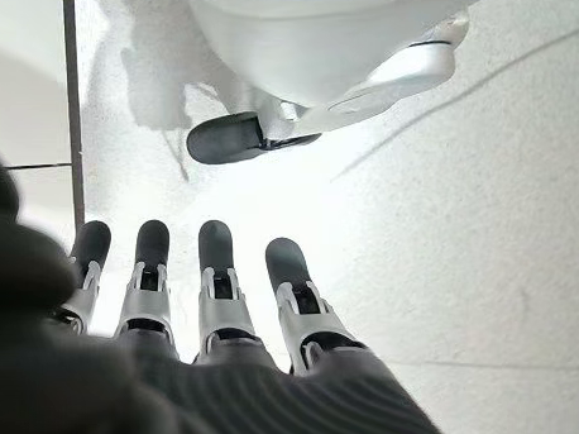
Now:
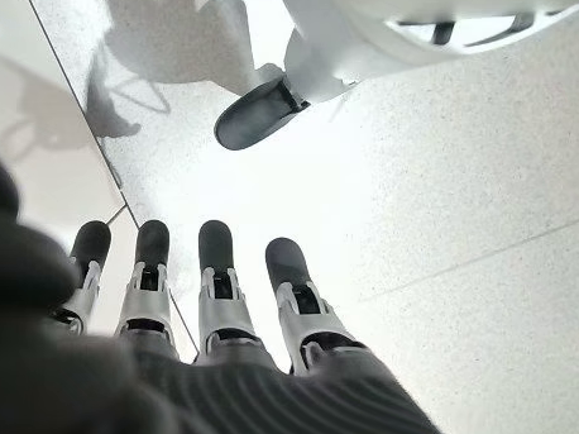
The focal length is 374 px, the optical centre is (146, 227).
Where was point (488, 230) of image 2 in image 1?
[396, 337]
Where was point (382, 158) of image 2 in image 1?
[328, 229]
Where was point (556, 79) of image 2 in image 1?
[519, 225]
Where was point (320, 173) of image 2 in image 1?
[267, 219]
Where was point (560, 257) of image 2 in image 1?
[453, 392]
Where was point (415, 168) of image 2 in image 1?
[354, 251]
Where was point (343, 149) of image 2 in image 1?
[297, 205]
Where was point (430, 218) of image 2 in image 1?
[349, 303]
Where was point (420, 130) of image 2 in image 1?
[373, 218]
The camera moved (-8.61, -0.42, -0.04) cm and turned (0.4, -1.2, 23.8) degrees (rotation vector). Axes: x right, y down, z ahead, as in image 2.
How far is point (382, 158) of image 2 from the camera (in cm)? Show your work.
In image 1: (328, 229)
Lens distortion: small
With the camera's turn undone = (328, 229) rotated by (-0.4, 1.2, -23.8) degrees = (323, 156)
Shift in x = 323 - 382 = -59 px
Pixels from centre = 323 - 146 = 177 px
Depth = (focal length · move right - pixels from centre · move ahead) / shift = (374 · (-8.61) - 177 · (-0.04)) / (-59) = (-3220.14 - (-7.08)) / (-59) = -3213.06 / (-59) = 54.5 cm
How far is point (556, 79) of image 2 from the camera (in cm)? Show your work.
In image 1: (519, 225)
Lens distortion: too large to triangulate
Depth by eye ≈ 49.4 cm
